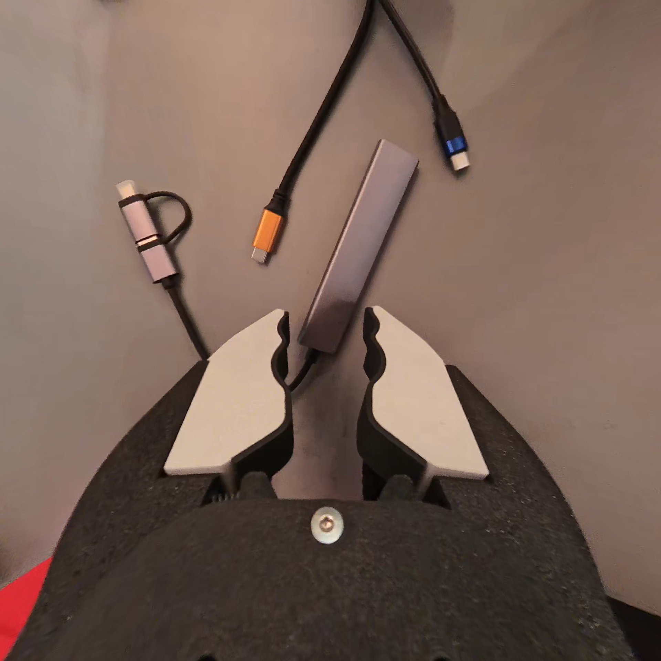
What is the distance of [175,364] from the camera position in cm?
17.8

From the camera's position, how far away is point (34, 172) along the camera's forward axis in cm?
18.2

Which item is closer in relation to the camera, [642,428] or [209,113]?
[642,428]

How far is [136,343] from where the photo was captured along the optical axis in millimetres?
182

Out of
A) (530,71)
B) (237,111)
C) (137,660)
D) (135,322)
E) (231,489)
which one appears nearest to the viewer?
(137,660)

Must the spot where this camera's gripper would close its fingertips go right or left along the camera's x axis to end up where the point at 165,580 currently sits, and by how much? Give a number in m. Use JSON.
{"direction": "left", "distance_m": 0.024}

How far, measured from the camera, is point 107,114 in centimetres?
16.7

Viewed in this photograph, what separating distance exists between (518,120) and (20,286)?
31.9 cm

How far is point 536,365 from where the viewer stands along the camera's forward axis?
0.449ft

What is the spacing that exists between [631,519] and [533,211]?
6.22 inches

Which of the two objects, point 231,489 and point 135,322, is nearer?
point 231,489

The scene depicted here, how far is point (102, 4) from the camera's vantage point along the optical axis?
0.521ft

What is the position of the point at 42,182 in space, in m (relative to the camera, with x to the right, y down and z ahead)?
(-0.188, -0.097, 0.181)

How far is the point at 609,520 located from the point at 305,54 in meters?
0.280

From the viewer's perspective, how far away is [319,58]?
14.0 centimetres

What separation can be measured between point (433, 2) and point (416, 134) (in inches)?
2.19

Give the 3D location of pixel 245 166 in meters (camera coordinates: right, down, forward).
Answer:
(-0.047, -0.091, 0.154)

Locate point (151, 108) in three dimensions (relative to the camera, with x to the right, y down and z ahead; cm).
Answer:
(-10.4, -12.8, 16.1)

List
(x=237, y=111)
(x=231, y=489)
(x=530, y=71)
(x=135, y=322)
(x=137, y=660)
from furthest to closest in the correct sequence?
(x=135, y=322) → (x=237, y=111) → (x=530, y=71) → (x=231, y=489) → (x=137, y=660)

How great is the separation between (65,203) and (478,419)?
0.260 meters

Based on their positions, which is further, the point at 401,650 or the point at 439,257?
the point at 439,257

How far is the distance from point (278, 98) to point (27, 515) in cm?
35.3

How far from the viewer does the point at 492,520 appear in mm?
54

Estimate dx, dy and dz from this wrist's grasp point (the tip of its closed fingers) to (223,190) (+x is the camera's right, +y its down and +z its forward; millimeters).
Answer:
(-60, -71, 14)

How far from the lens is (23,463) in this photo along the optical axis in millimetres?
216

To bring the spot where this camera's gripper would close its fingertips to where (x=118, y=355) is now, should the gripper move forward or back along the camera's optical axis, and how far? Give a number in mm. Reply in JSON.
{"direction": "forward", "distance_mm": 42}

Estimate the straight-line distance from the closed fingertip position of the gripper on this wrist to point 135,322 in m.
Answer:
0.131
